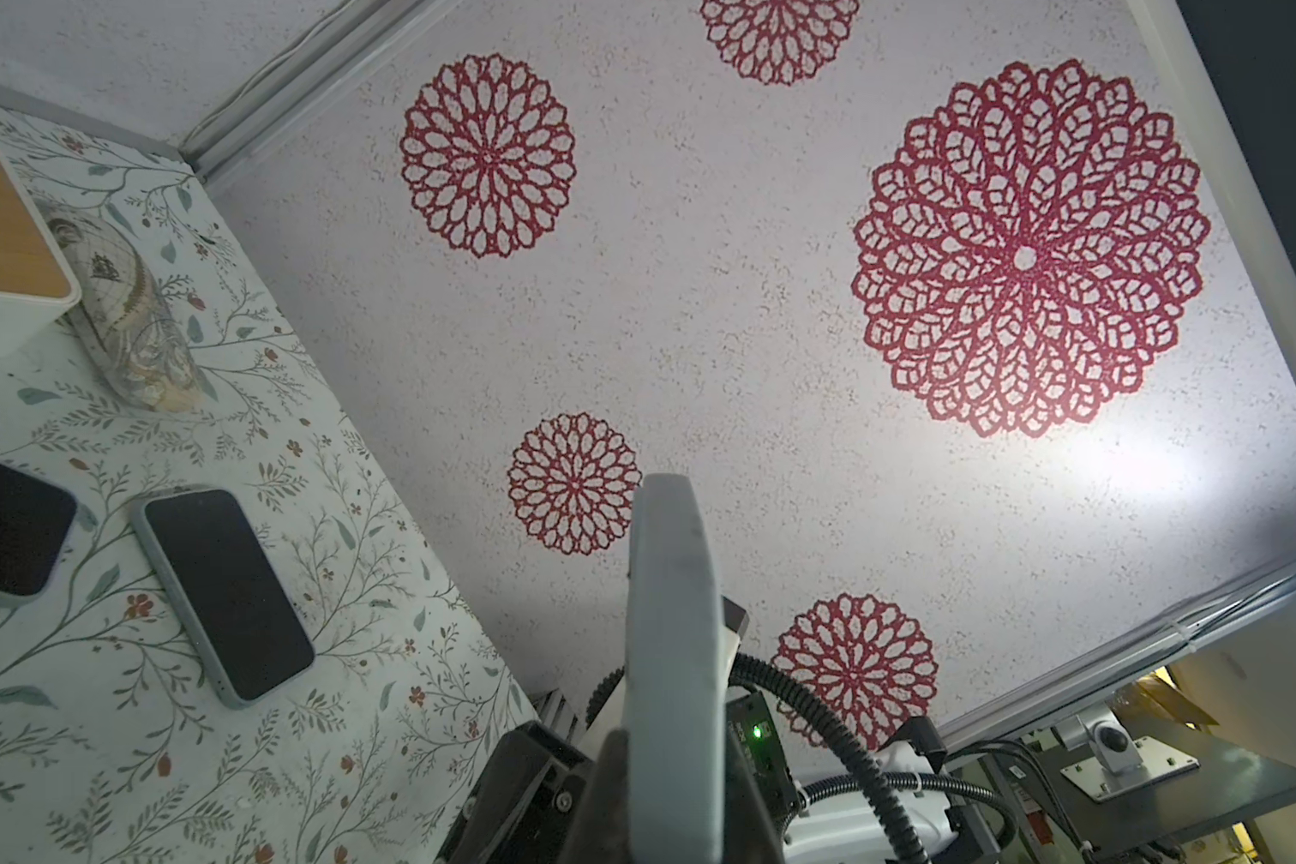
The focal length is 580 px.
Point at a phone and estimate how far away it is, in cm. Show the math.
Position in the image: (223, 588)
Opposite edges: (173, 492), (274, 688)
Size in the image = √((274 − 173)² + (688 − 492)²) = 220 px
Real size ≈ 14.8 cm
Depth = focal length × real size / size in the image = 580 × 14.8 / 220 = 39.0 cm
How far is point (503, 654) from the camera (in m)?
0.749
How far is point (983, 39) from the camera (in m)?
0.616
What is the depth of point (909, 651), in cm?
72.3
